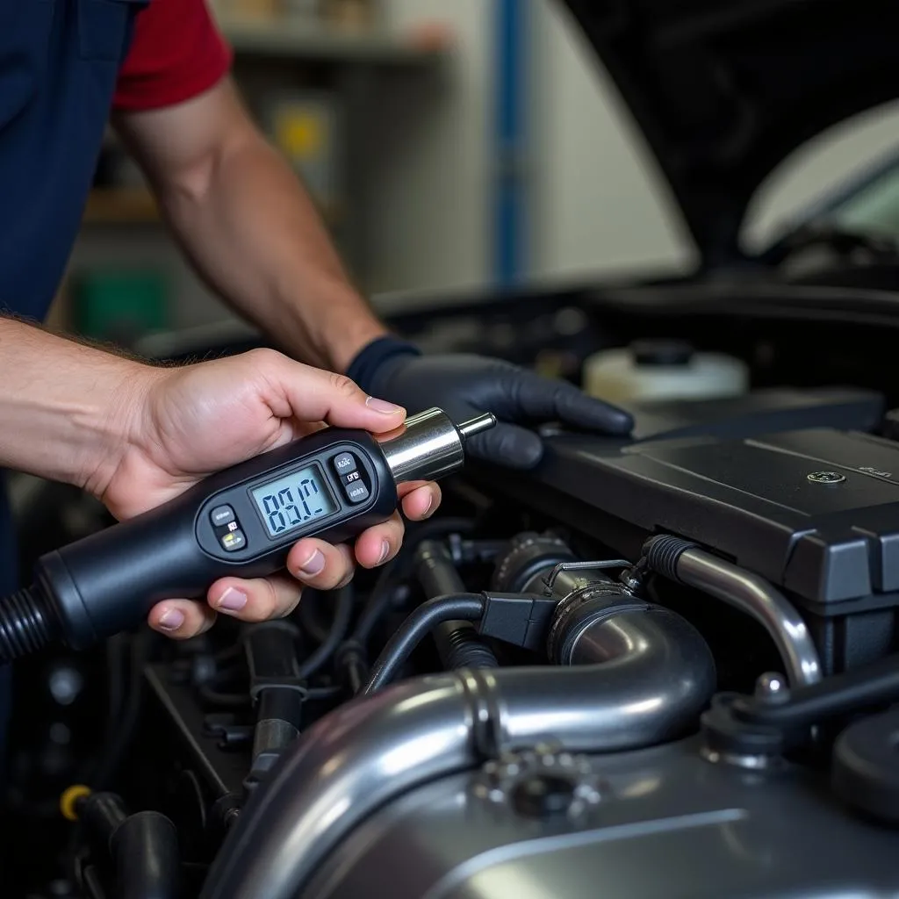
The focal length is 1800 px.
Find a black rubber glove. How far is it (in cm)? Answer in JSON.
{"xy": [483, 395], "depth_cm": 93.7}
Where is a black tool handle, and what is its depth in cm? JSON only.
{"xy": [176, 550], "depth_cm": 77.2}
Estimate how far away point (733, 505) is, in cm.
73.3
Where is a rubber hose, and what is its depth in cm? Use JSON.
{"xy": [420, 632], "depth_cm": 73.9}
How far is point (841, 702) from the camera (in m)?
0.662
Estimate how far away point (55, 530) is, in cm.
113.5
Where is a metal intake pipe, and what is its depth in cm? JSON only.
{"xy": [742, 599], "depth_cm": 70.0}
